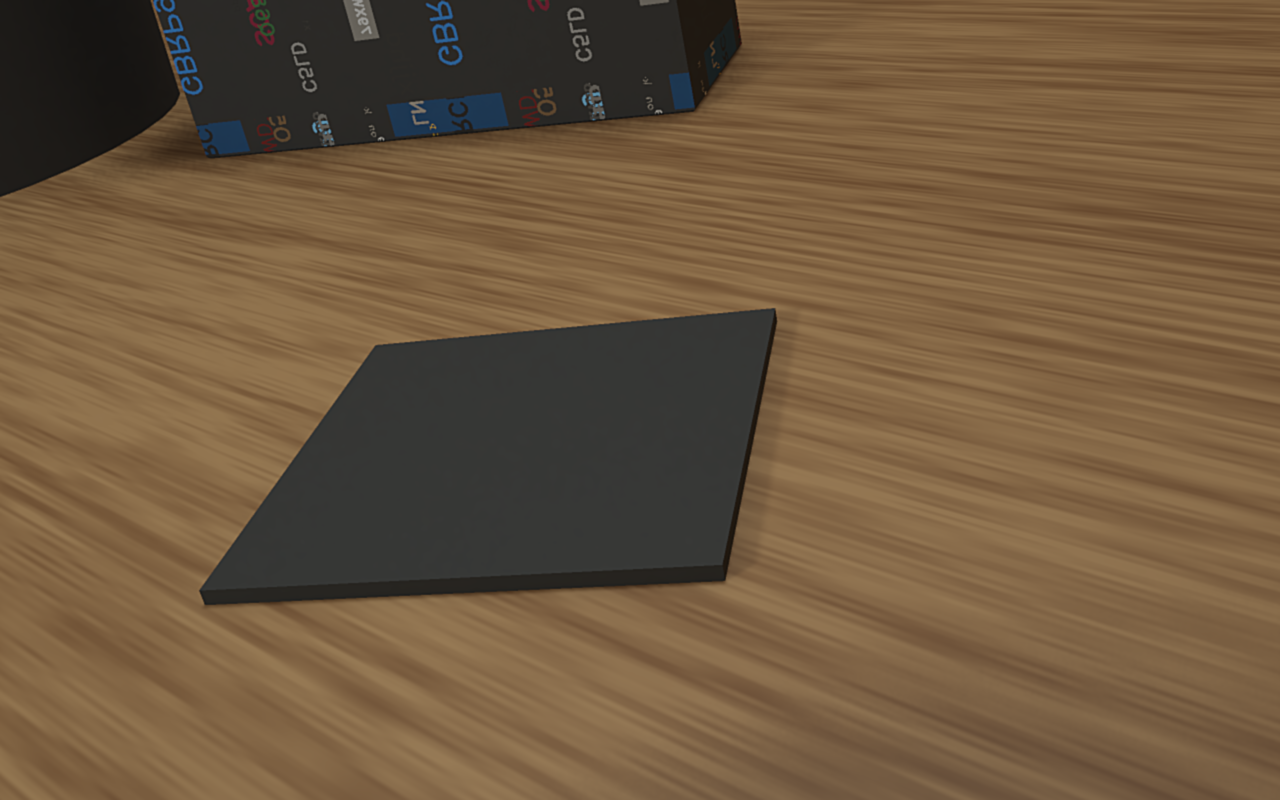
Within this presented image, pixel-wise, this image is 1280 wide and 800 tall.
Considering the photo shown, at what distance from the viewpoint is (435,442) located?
0.838 feet

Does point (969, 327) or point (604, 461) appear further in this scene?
point (969, 327)

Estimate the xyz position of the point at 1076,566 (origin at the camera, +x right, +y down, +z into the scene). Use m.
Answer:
(0.060, 0.023, 0.195)

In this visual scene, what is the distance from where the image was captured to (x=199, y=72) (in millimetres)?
448

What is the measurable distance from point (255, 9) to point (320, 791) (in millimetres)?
311

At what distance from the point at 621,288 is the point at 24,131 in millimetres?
267

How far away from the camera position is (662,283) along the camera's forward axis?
307 millimetres

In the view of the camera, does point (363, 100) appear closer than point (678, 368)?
No

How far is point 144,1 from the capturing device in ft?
1.732

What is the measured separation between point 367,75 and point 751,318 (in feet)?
0.677

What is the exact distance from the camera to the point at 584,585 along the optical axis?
0.212 meters

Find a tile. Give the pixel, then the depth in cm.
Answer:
[517,466], 24.2 cm

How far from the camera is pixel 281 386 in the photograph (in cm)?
29.7

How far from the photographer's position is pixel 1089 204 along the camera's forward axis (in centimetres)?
30.1

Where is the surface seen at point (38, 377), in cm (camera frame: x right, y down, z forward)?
(-13.9, -0.5, 32.6)

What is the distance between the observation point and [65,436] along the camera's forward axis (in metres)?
0.295

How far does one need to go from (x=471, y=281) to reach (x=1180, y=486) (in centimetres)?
17.4

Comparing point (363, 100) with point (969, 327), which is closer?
point (969, 327)
